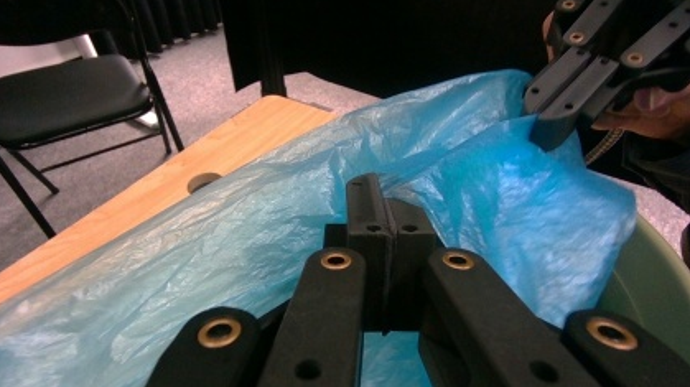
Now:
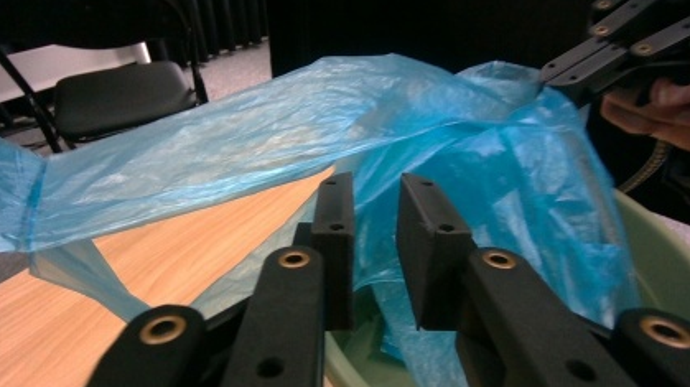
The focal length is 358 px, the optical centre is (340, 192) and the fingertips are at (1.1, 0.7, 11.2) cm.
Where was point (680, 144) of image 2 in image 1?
[642, 132]
